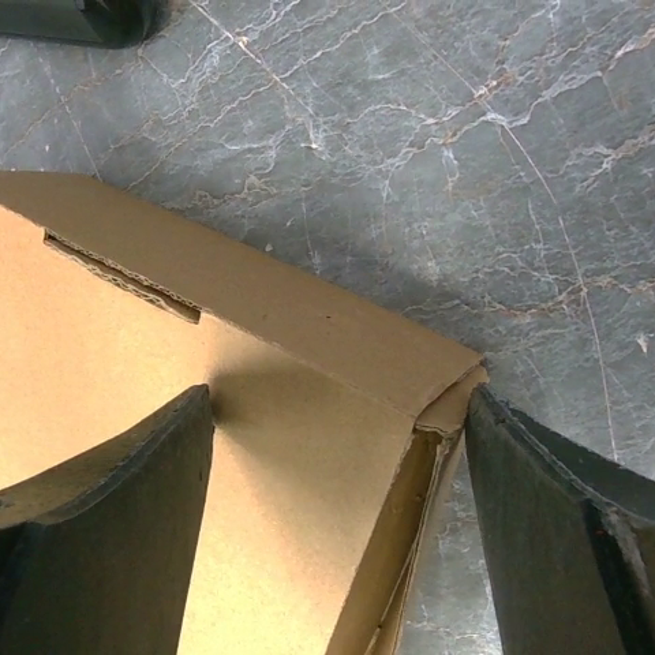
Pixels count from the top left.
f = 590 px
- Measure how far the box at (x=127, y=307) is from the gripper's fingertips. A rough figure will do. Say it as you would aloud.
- sixty-one millimetres
